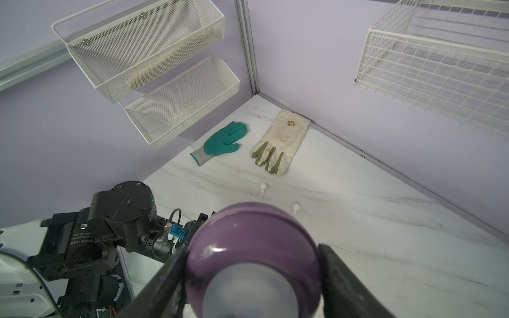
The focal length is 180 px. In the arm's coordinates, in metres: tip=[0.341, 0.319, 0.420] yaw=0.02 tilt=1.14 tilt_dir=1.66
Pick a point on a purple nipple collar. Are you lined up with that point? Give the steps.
Purple nipple collar: at (253, 247)
Where the gripper would land if lowered vertically: (252, 257)
Offset right in the image ≈ 0.004 m
Offset up in the image ≈ -0.002 m
Image right, in the arm's axes = (cos(yaw), sin(yaw)) = (cos(0.02), sin(0.02)) = (1.000, 0.020)
Image up, in the arm's axes = (-sin(yaw), cos(yaw)) = (-0.020, 1.000)
Move = offset right × image right + offset up × image up = 0.004 × (1.000, 0.020) + (-0.002) × (-0.020, 1.000) = (0.004, -0.002) m
Goal = tip + move = (0.341, 0.319) + (0.004, -0.002) = (0.345, 0.317) m
Distance to move = √(0.004² + (-0.002)²) = 0.004 m
Lined up (within 0.02 m)? 0.004 < 0.02, so yes
